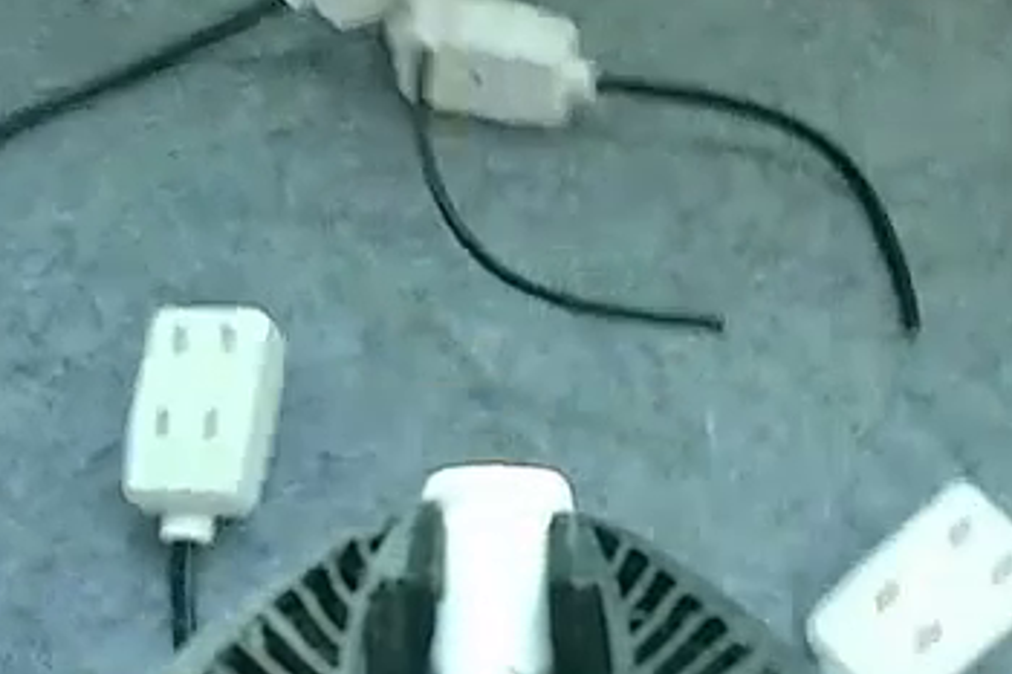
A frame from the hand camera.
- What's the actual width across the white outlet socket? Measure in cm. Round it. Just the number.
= 3
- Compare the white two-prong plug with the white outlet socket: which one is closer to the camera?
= white two-prong plug
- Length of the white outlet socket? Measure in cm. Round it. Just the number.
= 6
